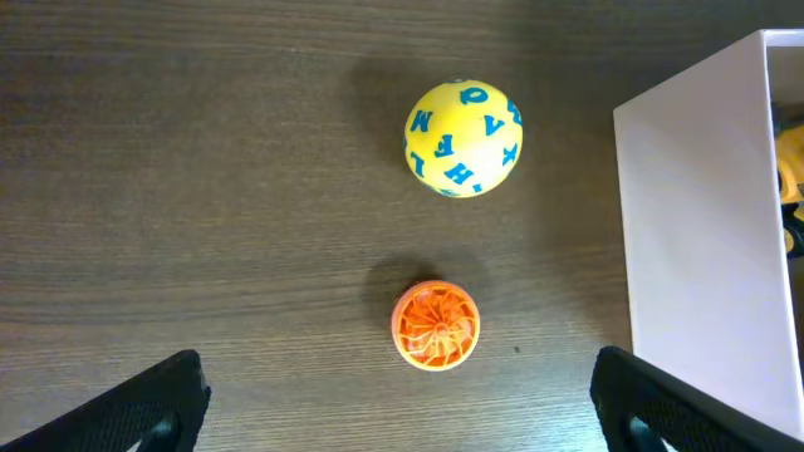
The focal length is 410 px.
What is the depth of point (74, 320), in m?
0.236
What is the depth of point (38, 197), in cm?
23.8
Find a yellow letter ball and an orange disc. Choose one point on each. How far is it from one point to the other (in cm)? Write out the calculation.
Yellow letter ball: pixel (465, 119), depth ≈ 20.4 cm
Orange disc: pixel (436, 315), depth ≈ 23.3 cm
Difference in the image plane ≈ 10.5 cm
Depth difference = 23.3 − 20.4 = 2.9 cm
Straight-line distance = √(difference in the image plane² + depth difference²) = √(10.5² + 2.9²) = 10.9 cm
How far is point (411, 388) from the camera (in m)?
0.256
